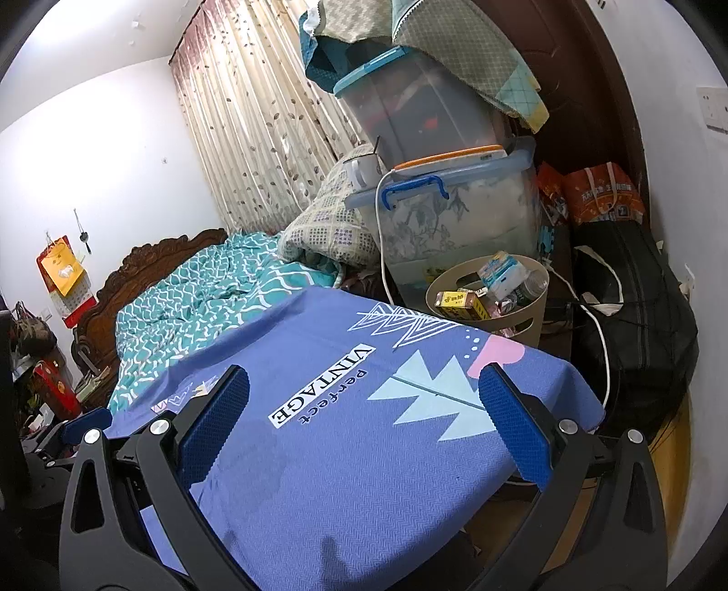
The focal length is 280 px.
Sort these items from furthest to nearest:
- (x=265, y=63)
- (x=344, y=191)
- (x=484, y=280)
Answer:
(x=265, y=63), (x=344, y=191), (x=484, y=280)

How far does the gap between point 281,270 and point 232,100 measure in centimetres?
166.5

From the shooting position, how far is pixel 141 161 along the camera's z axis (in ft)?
5.816

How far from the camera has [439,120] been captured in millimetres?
527

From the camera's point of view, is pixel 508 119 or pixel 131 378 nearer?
pixel 508 119

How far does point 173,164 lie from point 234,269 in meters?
1.495

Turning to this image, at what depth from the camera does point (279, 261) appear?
1133 millimetres

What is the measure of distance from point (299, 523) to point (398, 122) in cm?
74.3

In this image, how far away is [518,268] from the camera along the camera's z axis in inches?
14.34

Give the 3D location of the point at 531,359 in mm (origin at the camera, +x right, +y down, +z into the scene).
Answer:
(174, 70, 247)

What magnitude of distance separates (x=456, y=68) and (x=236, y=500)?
2.506ft

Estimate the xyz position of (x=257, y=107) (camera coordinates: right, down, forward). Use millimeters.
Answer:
(-725, -1262, 1516)

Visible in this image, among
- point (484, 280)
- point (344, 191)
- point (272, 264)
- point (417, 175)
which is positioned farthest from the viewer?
point (272, 264)

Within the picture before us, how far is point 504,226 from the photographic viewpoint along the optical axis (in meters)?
0.527

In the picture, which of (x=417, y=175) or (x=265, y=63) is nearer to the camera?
(x=417, y=175)

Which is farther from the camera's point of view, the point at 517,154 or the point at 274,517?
the point at 517,154

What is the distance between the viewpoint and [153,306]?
5.360 ft

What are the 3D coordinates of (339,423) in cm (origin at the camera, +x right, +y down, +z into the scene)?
(-2.7, 14.6, 28.6)

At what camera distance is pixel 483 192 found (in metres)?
0.504

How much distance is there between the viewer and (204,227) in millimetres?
2336

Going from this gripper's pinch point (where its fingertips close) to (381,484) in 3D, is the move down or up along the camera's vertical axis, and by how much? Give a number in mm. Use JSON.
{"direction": "down", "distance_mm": 128}

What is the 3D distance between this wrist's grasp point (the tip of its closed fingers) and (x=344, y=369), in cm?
25.7

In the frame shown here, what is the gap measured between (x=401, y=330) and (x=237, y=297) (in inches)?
39.09

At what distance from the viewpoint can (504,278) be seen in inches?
14.68

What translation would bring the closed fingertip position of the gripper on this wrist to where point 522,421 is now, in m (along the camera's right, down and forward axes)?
(0.049, 0.005, -0.058)

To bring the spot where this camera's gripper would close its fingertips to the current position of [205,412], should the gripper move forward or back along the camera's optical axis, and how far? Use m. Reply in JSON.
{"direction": "back", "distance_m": 0.052}

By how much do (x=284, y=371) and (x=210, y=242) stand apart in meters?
2.370
